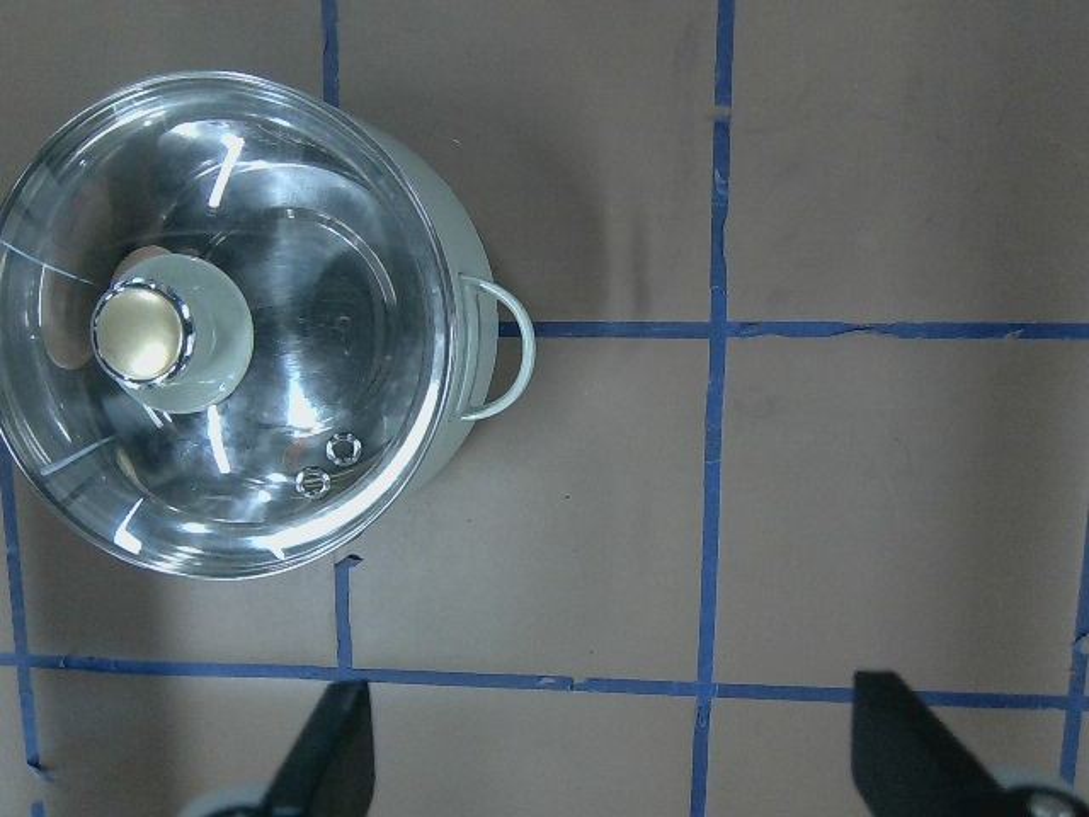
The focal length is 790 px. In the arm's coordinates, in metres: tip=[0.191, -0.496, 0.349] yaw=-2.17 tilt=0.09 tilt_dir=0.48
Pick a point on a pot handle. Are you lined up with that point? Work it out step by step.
Pot handle: at (489, 288)
Going straight down, the gripper lands at: (614, 460)
Offset right in the picture ≈ -0.058 m
Offset up in the picture ≈ 0.102 m
Picture right, in the arm's axes = (cos(yaw), sin(yaw)) = (cos(-2.17), sin(-2.17)) = (-0.564, -0.826)
Picture up, in the arm's axes = (-sin(yaw), cos(yaw)) = (0.826, -0.564)
Move = offset right · picture right + offset up · picture up = -0.058 · (-0.564, -0.826) + 0.102 · (0.826, -0.564) = (0.117, -0.010) m
Goal = tip + move = (0.191, -0.496) + (0.117, -0.010) = (0.308, -0.506) m
Distance to move = √(0.117² + (-0.010)²) = 0.117 m
Lined up (within 0.02 m)? 0.117 ≥ 0.02, so no
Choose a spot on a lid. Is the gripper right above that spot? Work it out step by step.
Lid: at (228, 331)
Going straight down, the gripper lands at: (614, 460)
Offset right in the picture ≈ -0.164 m
Offset up in the picture ≈ 0.083 m
Picture right, in the arm's axes = (cos(yaw), sin(yaw)) = (cos(-2.17), sin(-2.17)) = (-0.564, -0.826)
Picture up, in the arm's axes = (-sin(yaw), cos(yaw)) = (0.826, -0.564)
Move = offset right · picture right + offset up · picture up = -0.164 · (-0.564, -0.826) + 0.083 · (0.826, -0.564) = (0.161, 0.089) m
Goal = tip + move = (0.191, -0.496) + (0.161, 0.089) = (0.352, -0.407) m
Distance to move = √(0.161² + 0.089²) = 0.184 m
Lined up (within 0.02 m)? 0.184 ≥ 0.02, so no
